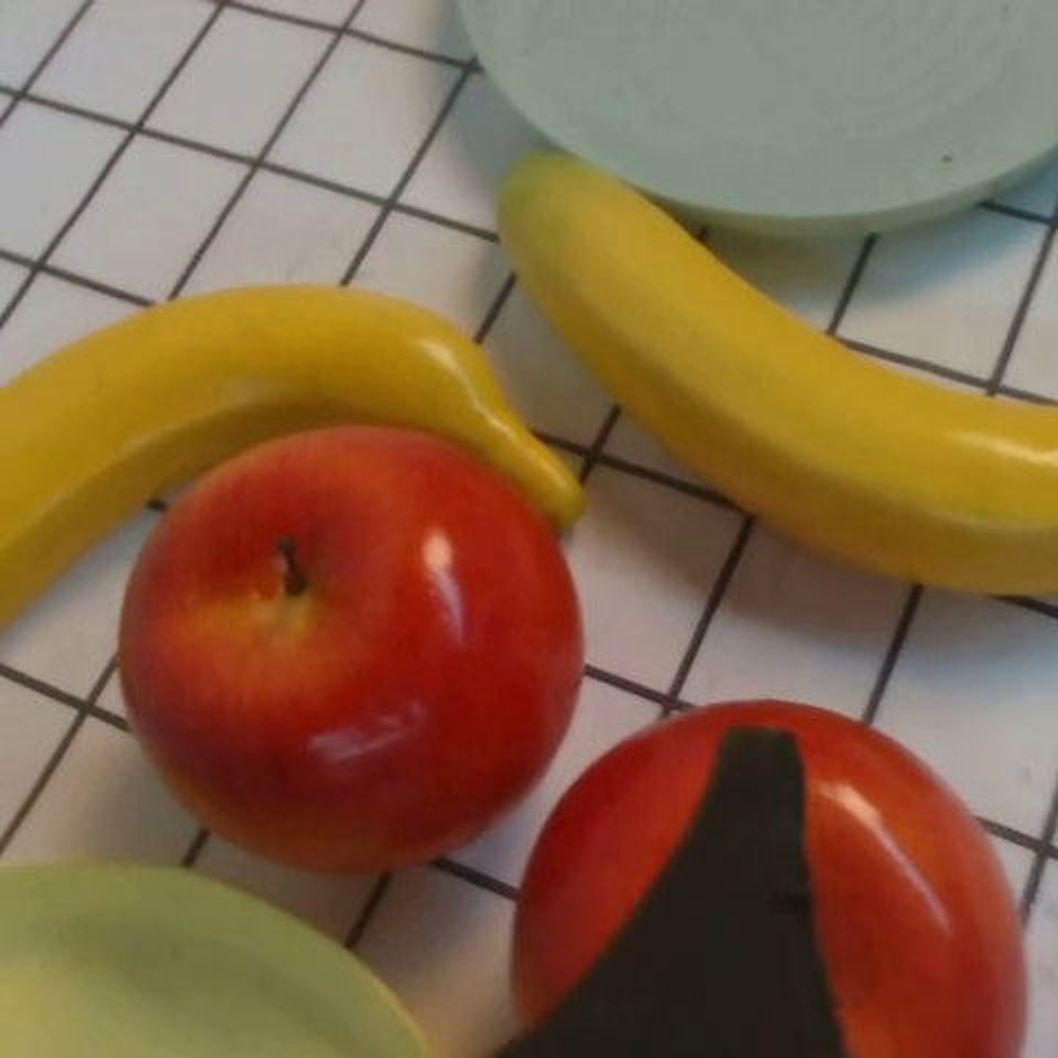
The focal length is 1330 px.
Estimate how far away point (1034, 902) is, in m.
0.258
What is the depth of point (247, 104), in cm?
36.5
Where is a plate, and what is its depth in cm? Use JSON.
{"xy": [761, 115], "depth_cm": 33.9}
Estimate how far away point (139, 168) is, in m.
0.360
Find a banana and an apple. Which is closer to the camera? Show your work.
Banana: pixel (929, 483), depth ≈ 25.8 cm
Apple: pixel (349, 633), depth ≈ 21.5 cm
Compare the depths: 21.5 < 25.8
Closer: apple
